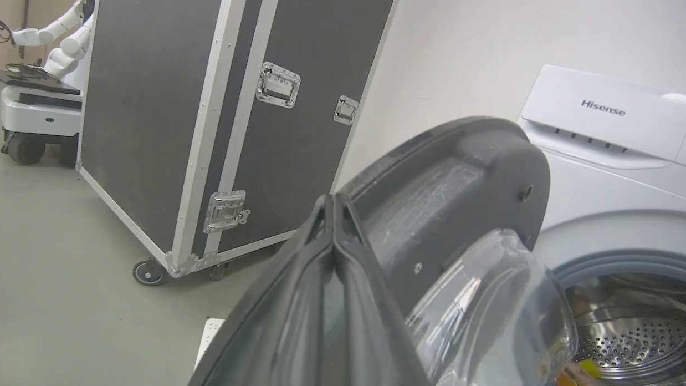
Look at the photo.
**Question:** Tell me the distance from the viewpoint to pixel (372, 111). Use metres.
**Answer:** About 1.150 metres.

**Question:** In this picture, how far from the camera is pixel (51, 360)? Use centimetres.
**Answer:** About 58.0 centimetres.

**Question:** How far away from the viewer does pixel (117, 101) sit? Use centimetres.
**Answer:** About 85.6 centimetres.

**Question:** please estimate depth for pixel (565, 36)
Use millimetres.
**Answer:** About 766 millimetres.

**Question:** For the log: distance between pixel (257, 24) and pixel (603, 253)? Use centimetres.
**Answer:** About 79.7 centimetres.

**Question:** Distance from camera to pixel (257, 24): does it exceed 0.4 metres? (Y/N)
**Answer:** Y.

